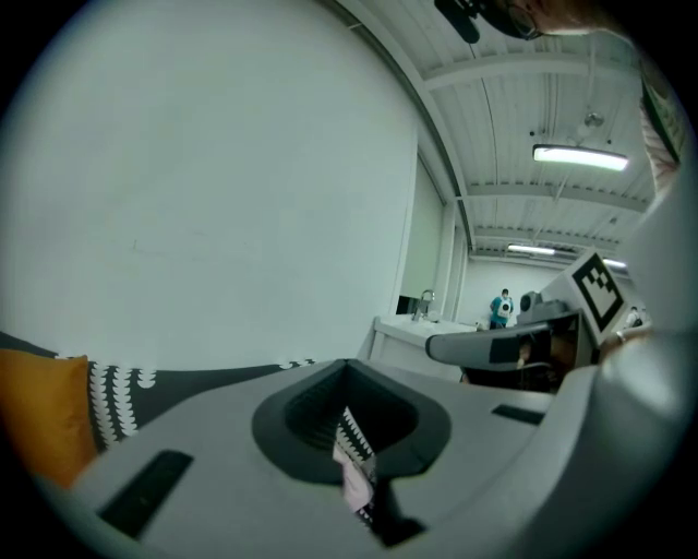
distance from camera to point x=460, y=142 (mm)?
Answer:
1291 millimetres.
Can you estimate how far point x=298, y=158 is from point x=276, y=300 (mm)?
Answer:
440 millimetres.
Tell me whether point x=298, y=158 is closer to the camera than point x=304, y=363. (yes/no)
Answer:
Yes.
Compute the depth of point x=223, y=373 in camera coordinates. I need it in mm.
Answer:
324 millimetres.
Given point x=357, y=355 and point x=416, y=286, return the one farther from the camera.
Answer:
Point x=416, y=286.
